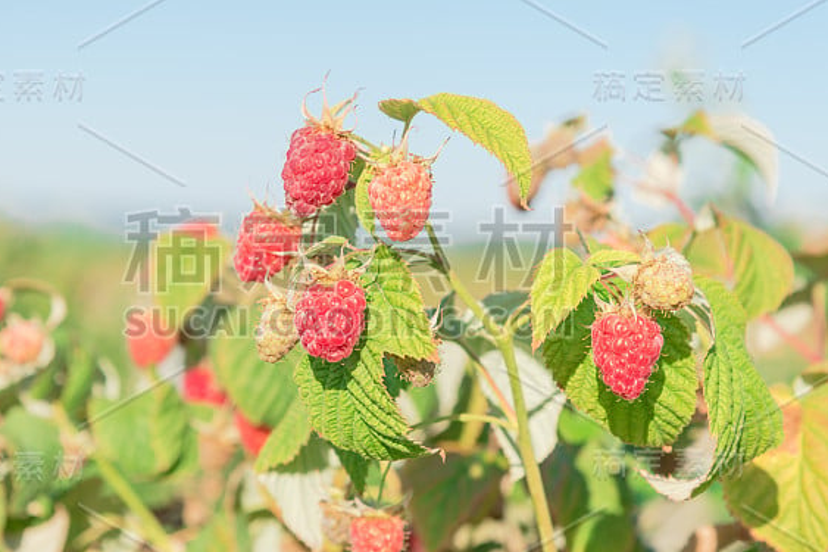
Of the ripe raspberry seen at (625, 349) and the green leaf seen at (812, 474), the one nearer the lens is the ripe raspberry.
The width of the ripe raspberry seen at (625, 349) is 15 mm.
